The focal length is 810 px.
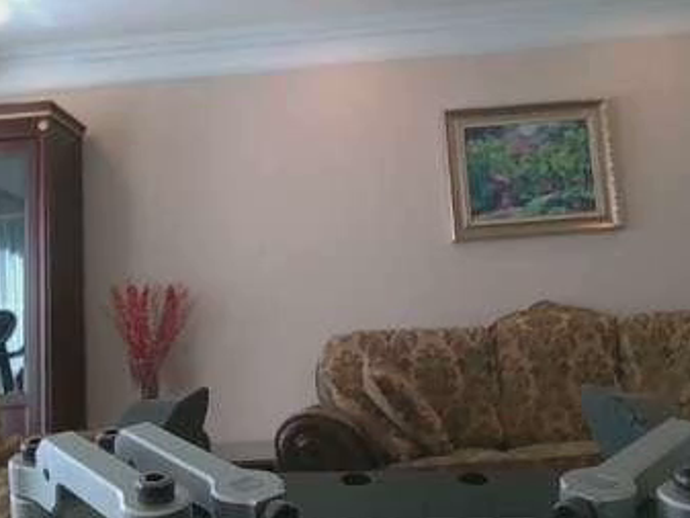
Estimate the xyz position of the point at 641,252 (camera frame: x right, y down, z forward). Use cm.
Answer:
(131.5, -2.9, 355.2)

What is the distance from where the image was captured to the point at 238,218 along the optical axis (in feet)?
12.120

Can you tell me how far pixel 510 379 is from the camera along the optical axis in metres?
3.248

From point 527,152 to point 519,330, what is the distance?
84.2 cm

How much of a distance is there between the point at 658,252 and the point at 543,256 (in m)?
0.504

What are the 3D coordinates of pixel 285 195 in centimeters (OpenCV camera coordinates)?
(-27.0, -29.4, 369.6)

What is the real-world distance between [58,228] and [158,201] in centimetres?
47.8

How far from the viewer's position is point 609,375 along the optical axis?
3.095 m

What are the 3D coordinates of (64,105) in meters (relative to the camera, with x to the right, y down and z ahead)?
(-1.330, -0.732, 3.807)

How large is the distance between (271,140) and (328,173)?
312 mm

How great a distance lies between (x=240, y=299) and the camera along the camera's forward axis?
11.954ft

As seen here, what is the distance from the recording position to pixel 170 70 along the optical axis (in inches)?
150.01

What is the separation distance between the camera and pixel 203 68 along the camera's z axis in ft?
12.476

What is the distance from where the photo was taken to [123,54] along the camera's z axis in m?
3.817

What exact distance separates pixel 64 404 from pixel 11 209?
0.845 m

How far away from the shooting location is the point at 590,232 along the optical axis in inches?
141.00

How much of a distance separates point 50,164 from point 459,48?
1909mm

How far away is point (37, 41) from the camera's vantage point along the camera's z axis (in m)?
3.772
